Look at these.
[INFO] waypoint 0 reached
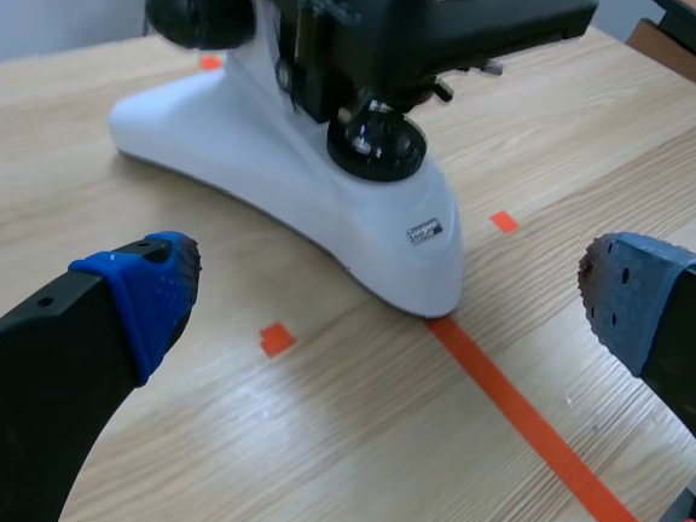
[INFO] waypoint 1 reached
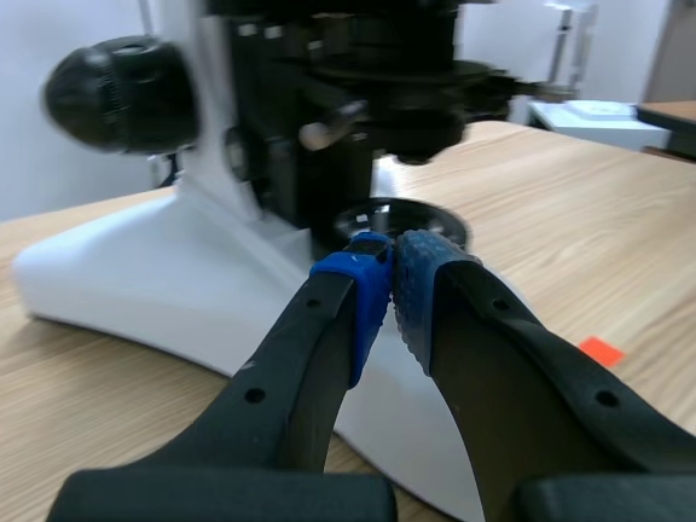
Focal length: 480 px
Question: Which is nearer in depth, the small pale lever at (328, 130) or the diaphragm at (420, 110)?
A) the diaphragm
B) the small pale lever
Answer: B

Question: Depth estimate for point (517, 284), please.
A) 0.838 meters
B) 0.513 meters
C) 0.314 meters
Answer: C

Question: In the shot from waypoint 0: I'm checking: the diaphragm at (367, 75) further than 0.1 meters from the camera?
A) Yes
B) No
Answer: A

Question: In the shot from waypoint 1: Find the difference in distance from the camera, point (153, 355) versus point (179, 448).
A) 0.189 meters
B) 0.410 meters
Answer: A

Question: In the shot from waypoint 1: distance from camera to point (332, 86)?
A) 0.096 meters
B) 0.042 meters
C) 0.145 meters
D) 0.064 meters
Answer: C

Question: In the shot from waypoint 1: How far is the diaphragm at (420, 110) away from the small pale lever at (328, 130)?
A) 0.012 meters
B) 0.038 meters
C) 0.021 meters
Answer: B

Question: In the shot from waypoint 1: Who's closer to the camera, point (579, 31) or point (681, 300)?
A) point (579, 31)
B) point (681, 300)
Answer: B

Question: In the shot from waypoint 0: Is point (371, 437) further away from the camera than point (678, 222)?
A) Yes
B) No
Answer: B

